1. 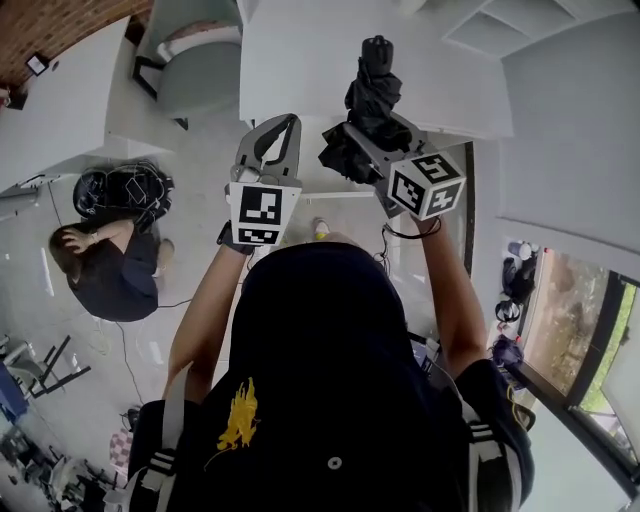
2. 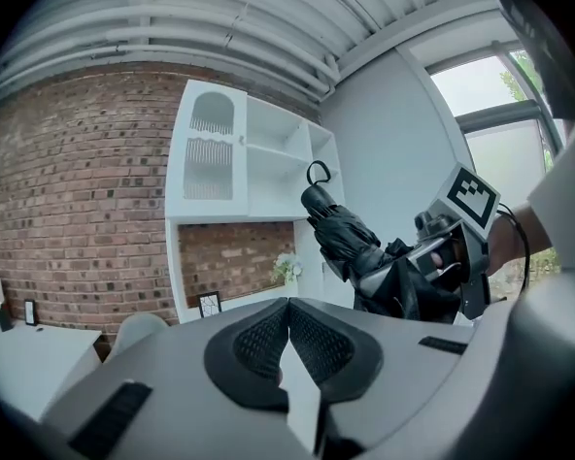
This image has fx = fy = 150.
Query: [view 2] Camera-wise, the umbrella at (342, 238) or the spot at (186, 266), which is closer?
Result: umbrella at (342, 238)
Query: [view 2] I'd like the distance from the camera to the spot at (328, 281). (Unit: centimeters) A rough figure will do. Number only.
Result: 108
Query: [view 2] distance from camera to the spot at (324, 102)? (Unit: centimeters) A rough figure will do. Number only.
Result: 134
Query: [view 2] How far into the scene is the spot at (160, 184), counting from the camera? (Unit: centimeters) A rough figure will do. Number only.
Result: 60
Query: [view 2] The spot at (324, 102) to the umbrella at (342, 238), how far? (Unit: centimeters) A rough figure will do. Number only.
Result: 192
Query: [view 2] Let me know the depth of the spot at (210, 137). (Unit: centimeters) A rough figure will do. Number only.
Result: 47
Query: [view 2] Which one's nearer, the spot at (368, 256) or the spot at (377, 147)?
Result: spot at (368, 256)
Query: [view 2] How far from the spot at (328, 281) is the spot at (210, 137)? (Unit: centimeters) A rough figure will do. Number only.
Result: 116
